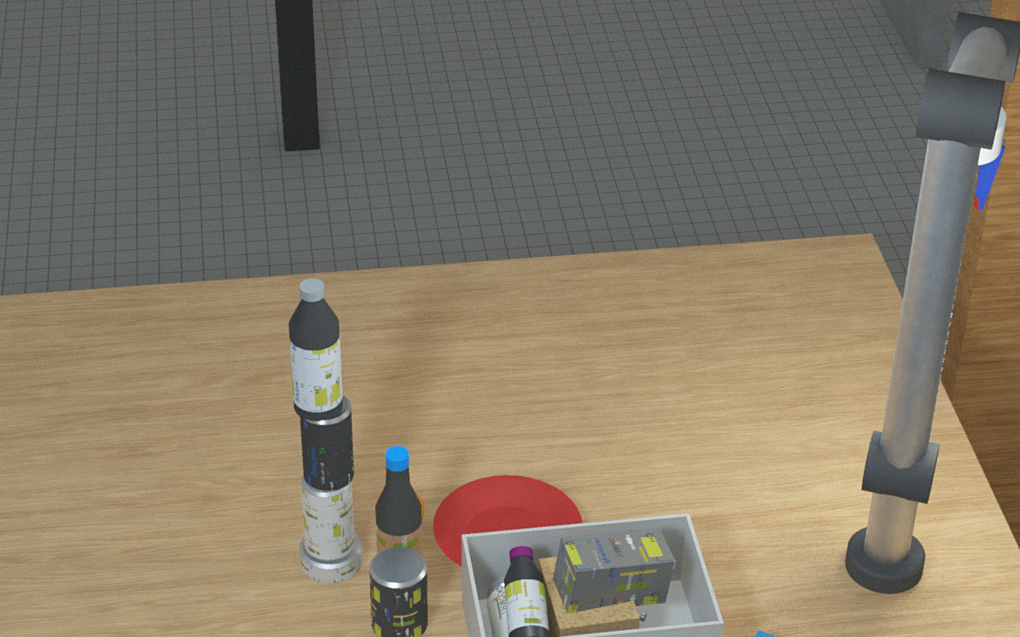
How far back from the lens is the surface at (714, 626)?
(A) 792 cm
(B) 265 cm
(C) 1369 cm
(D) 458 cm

(B) 265 cm

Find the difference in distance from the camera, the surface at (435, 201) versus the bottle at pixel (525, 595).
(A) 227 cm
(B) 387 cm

(A) 227 cm

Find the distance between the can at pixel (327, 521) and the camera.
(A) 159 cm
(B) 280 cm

(B) 280 cm

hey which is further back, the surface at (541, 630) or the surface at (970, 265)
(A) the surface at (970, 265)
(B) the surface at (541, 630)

(A) the surface at (970, 265)

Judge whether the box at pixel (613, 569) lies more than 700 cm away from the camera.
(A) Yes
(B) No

(B) No

